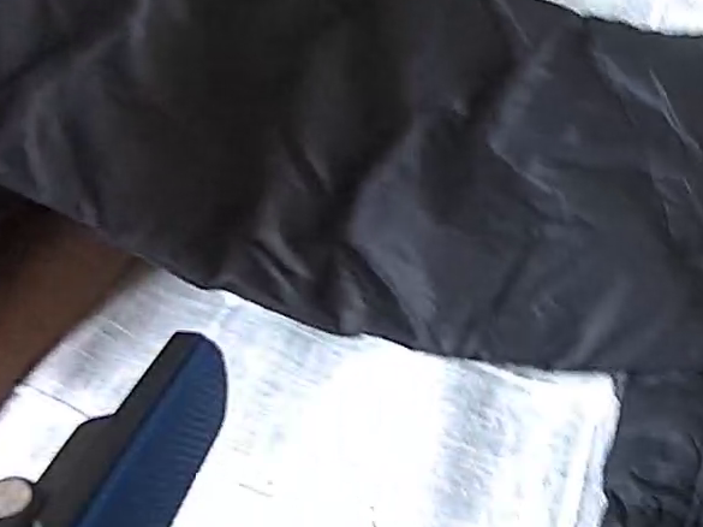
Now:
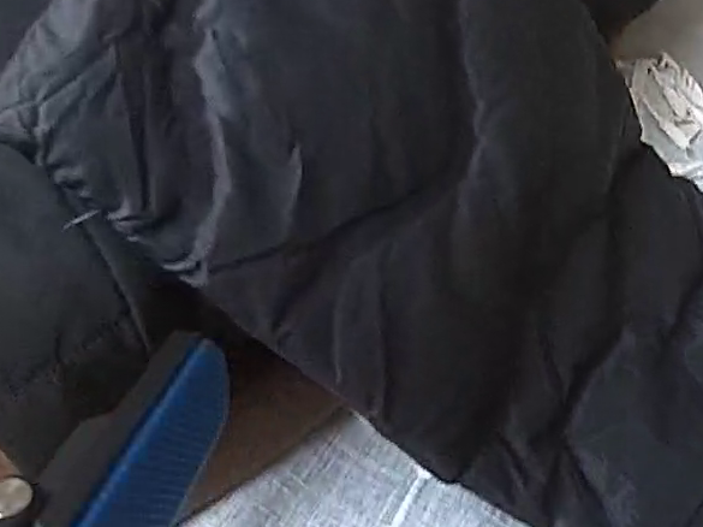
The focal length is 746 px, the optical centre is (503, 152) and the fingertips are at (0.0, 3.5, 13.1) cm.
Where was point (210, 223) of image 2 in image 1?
out of view
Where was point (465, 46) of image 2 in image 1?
out of view
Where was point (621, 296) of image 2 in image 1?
[399, 94]
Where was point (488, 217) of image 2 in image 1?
[161, 33]
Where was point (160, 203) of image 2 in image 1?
out of view
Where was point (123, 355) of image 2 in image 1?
out of view
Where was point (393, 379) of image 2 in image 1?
[97, 186]
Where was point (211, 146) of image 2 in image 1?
out of view
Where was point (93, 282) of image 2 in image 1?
out of view
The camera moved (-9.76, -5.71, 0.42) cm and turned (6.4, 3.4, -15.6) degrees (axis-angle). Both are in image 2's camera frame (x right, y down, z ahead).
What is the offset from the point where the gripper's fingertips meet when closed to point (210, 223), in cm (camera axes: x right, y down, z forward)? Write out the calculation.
In image 1: out of view, so can't triangulate
Depth by eye ~ 15.2 cm
Right of the camera ~ -6.3 cm
Down from the camera ~ 1.5 cm
From the fingertips = (right, down, depth) - fingertips = (-6.3, 1.5, 15.2) - (0.0, 3.5, 13.1) = (-6.3, -2.0, 2.1) cm
Would the fingertips close on that exact spot? no
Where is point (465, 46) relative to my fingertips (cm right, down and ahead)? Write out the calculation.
In image 1: out of view, so can't triangulate
Depth by eye ~ 20.8 cm
Right of the camera = (x - centre x) * depth / focal length = (465 - 503) * 20.8 / 746 = -1.1 cm
Down from the camera = (y - centre y) * depth / focal length = (46 - 152) * 20.8 / 746 = -3.0 cm
From the fingertips = (right, down, depth) - fingertips = (-1.1, -3.0, 20.8) - (0.0, 3.5, 13.1) = (-1.1, -6.5, 7.7) cm
Would the fingertips close on that exact spot? no
